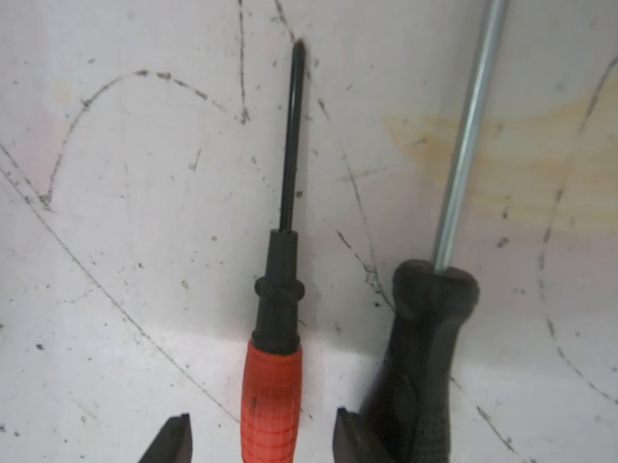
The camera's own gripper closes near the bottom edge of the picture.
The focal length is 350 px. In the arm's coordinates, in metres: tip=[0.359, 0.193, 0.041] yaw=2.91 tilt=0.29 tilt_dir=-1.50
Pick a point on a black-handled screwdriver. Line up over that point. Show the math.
Black-handled screwdriver: pixel (421, 362)
Going straight down, the gripper lands at: (263, 413)
Error right in the image ≈ 0.043 m
Error up in the image ≈ 0.019 m
Image right, in the arm's axes = (cos(yaw), sin(yaw)) = (cos(2.91), sin(2.91)) = (-0.973, 0.230)
Image up, in the arm's axes = (-sin(yaw), cos(yaw)) = (-0.230, -0.973)
Move = error right * image right + error up * image up = 0.043 * (-0.973, 0.230) + 0.019 * (-0.230, -0.973) = (-0.046, -0.009) m
Target = tip + move = (0.359, 0.193) + (-0.046, -0.009) = (0.313, 0.184) m
Distance to move = sqrt((-0.046)^2 + (-0.009)^2) = 0.047 m
Lined up before moving (within 0.02 m)? 0.047 >= 0.02, so no
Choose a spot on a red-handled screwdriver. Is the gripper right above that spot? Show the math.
Red-handled screwdriver: pixel (272, 404)
Going straight down, the gripper lands at: (263, 413)
Error right in the image ≈ 0.002 m
Error up in the image ≈ 0.004 m
Image right, in the arm's axes = (cos(yaw), sin(yaw)) = (cos(2.91), sin(2.91)) = (-0.973, 0.230)
Image up, in the arm's axes = (-sin(yaw), cos(yaw)) = (-0.230, -0.973)
Move = error right * image right + error up * image up = 0.002 * (-0.973, 0.230) + 0.004 * (-0.230, -0.973) = (-0.003, -0.003) m
Target = tip + move = (0.359, 0.193) + (-0.003, -0.003) = (0.356, 0.190) m
Distance to move = sqrt((-0.003)^2 + (-0.003)^2) = 0.004 m
Lined up (within 0.02 m)? 0.004 < 0.02, so yes
